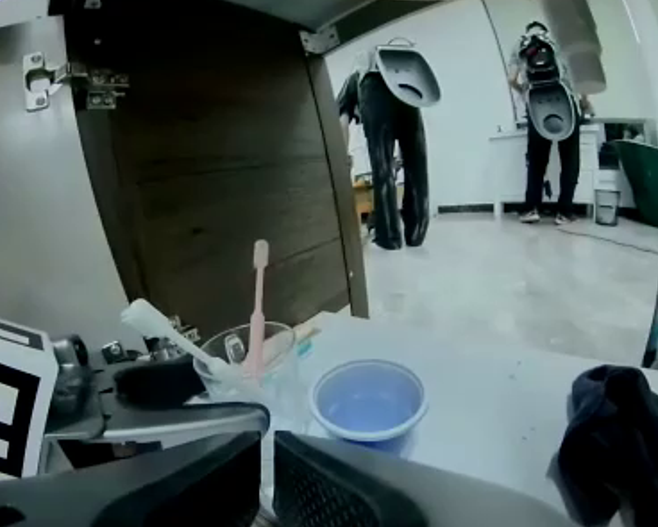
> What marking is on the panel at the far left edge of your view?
It has a bold black-and-white blocky pattern, like a printed square marker.
> Which of pixel (58, 401) and the point at (497, 399) is at the greater distance from the camera?
the point at (497, 399)
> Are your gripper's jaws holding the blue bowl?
No, they aren't.
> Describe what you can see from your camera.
Black gripper jaws face a white surface with a blue bowl and a clear cup holding toothbrushes, beside an open dark cabinet, while two people wearing grey backpack-like gear stand with their backs turned in the room behind.
